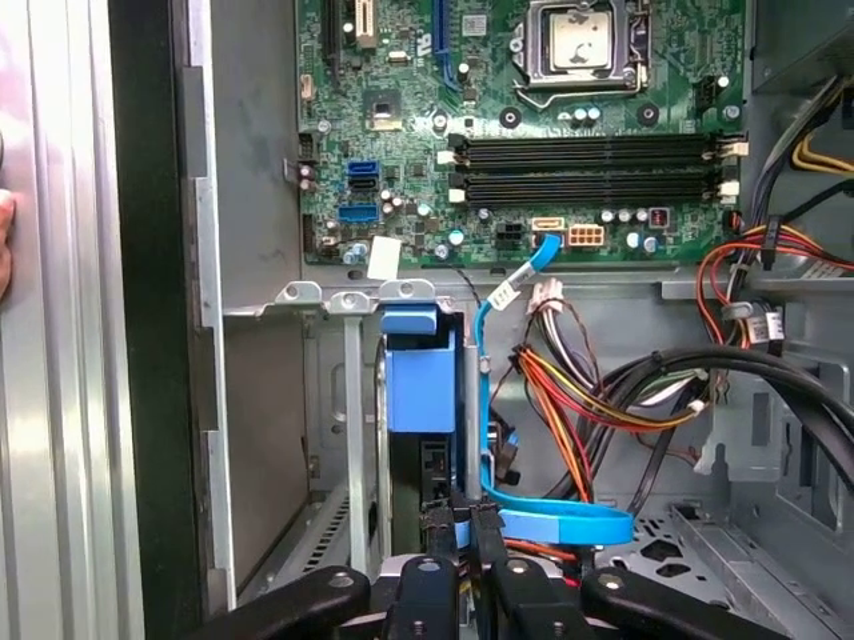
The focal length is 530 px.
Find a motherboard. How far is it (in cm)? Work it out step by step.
Location: (473, 127)
Edges: (299, 134), (741, 134)
Size in pixels = 741 - 299 = 442 px
Actual size ≈ 24.0 cm
Depth = focal length · actual size / size in pixels = 530 · 24.0 / 442 = 28.8 cm
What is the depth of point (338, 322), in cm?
32.5
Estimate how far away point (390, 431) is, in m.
0.17
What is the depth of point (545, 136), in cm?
29.5
